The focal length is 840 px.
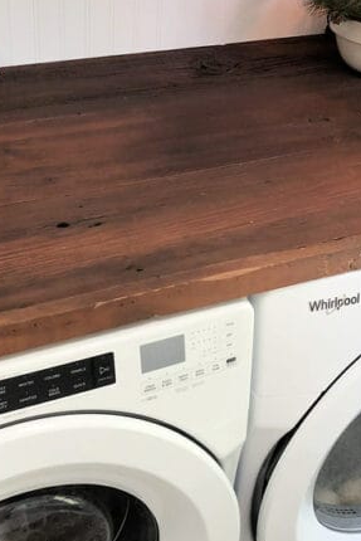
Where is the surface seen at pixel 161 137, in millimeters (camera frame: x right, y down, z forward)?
(-26, -185, 1181)

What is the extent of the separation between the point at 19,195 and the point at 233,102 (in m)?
0.41

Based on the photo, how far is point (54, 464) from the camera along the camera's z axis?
905 mm

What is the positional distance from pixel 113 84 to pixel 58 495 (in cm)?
63

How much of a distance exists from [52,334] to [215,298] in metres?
0.19

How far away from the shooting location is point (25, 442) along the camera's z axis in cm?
87

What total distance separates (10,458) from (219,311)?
0.91ft

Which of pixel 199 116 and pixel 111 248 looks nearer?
pixel 111 248

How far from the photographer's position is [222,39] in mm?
1456

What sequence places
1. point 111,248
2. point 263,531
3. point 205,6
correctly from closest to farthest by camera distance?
point 111,248 < point 263,531 < point 205,6

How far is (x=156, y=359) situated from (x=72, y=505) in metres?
0.29

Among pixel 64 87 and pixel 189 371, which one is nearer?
pixel 189 371

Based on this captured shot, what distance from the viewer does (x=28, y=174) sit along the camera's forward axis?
3.54 feet

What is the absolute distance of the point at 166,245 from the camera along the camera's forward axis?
0.96 m

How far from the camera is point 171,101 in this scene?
4.20 ft

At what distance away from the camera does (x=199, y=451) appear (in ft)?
3.27

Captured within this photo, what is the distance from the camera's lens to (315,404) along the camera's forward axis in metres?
1.08

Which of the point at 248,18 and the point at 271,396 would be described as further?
the point at 248,18

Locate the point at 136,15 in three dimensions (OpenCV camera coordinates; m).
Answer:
(-0.07, -0.41, 1.36)

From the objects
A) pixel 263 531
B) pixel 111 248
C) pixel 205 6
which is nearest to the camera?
pixel 111 248

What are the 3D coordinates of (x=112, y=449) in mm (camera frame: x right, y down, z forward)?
(-76, 200, 930)

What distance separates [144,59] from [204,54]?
11 cm

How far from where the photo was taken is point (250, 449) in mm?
1100
